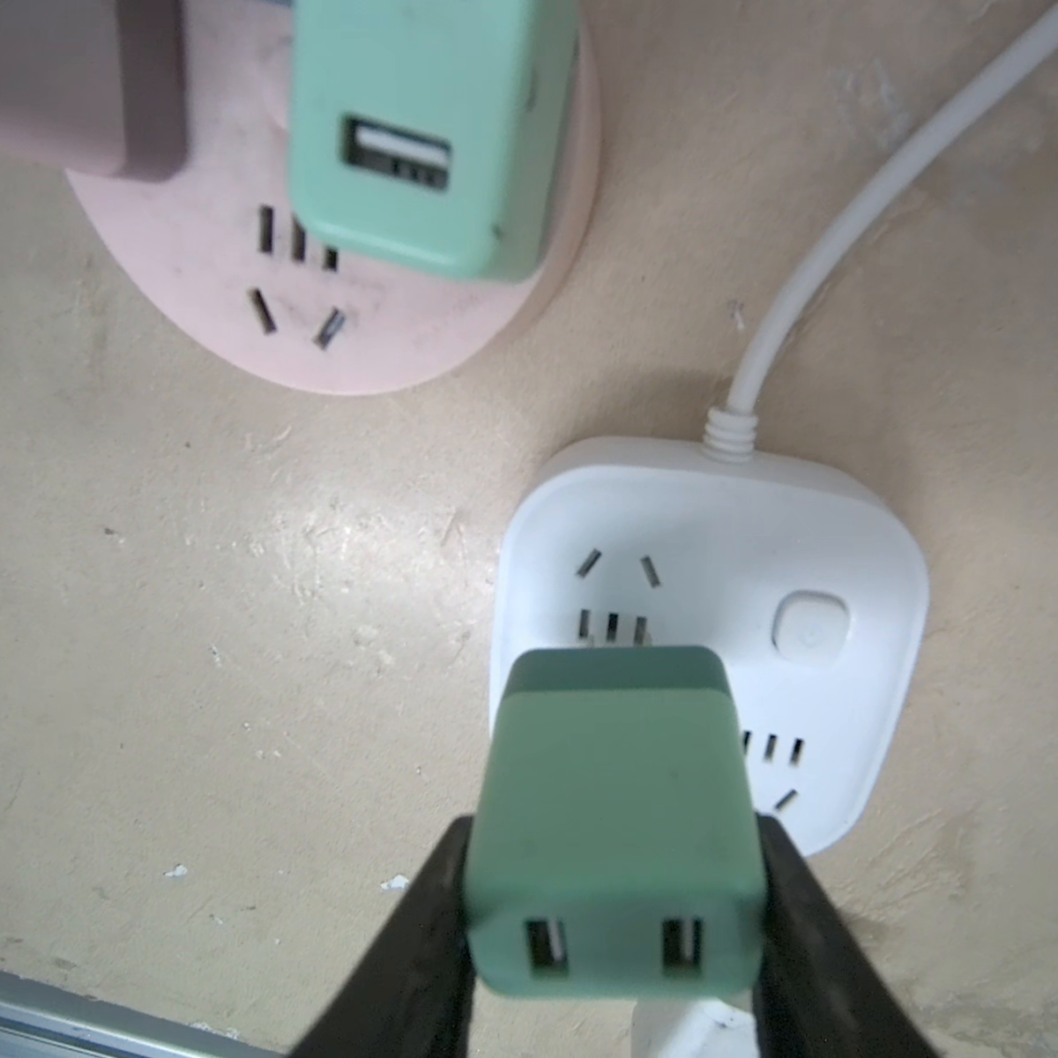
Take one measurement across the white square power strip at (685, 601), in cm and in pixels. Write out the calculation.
Physical span: about 9.7 cm
Edges: (510, 525), (905, 697)
Apparent span = sqrt((905 - 510)^2 + (697 - 525)^2) = 431 px
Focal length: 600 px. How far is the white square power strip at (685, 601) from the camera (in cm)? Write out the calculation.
Depth = focal length * physical span / apparent span = 600 * 9.7 / 431 = 13.5 cm
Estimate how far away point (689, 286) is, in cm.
13.9
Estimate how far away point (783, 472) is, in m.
0.132
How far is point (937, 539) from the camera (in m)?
0.155
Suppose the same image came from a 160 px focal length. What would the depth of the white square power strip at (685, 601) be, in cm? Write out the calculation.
Depth = focal length * physical span / apparent span = 160 * 9.7 / 431 = 3.6 cm
